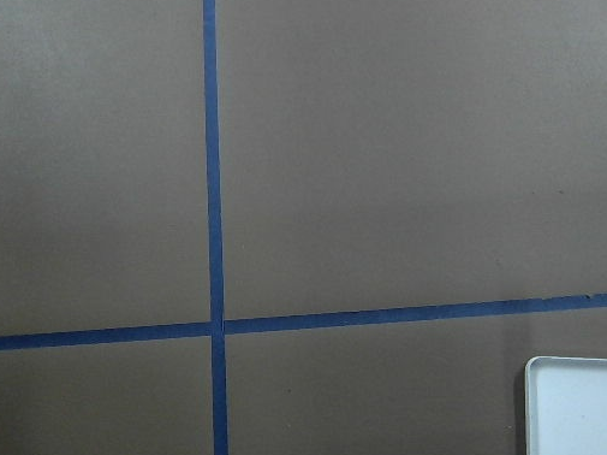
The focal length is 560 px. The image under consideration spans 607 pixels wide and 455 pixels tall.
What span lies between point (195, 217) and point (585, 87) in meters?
0.316

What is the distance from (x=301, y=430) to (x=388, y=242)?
0.146m

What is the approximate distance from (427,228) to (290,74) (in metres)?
0.162

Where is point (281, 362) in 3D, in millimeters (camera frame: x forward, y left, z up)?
(398, 15, -96)

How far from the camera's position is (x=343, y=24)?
0.448 m

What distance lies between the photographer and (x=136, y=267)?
16.56 inches

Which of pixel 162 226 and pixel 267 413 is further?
pixel 162 226

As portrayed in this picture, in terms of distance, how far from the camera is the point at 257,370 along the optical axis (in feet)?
1.308

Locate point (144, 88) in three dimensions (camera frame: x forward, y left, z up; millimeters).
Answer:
(450, 126, 110)

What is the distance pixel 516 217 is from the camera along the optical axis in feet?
1.332

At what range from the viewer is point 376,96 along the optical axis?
0.433m

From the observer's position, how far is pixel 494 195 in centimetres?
41.0

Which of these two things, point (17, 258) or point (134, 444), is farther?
point (17, 258)

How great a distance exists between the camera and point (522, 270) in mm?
398

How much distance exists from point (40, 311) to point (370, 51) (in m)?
0.318

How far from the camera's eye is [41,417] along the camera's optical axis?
0.404 meters

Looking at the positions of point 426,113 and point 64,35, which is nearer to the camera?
point 426,113

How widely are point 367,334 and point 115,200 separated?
0.702ft

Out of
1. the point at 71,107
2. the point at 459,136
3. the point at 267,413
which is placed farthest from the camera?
the point at 71,107

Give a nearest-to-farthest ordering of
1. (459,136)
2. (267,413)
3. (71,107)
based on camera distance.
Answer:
(267,413)
(459,136)
(71,107)

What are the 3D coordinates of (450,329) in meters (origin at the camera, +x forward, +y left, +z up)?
(0.394, -0.104, -0.072)

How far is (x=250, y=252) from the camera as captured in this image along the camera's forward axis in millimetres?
417

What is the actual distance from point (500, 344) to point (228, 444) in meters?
0.202
